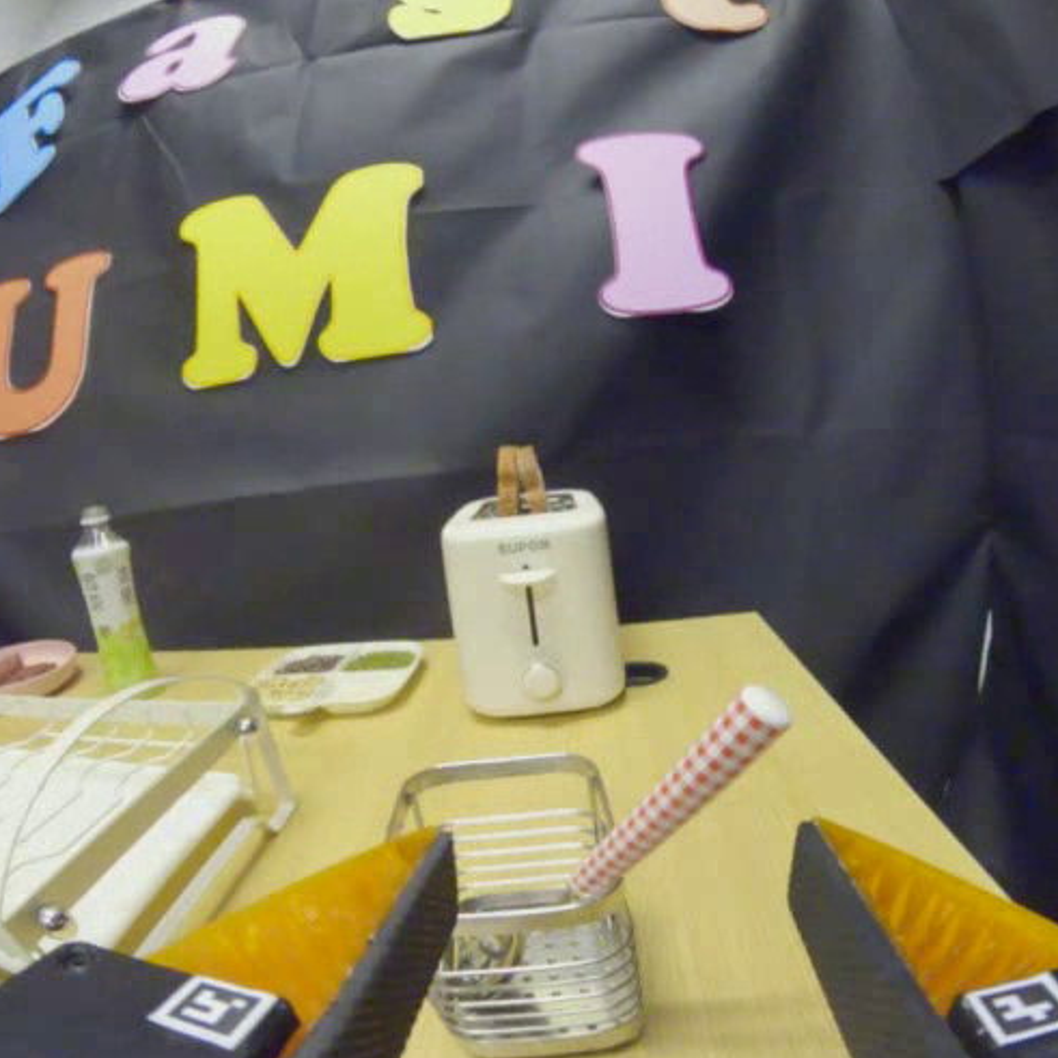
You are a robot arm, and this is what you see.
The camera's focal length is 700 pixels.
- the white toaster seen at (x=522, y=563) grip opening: 11.2 centimeters.
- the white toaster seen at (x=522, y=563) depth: 45.6 centimeters.
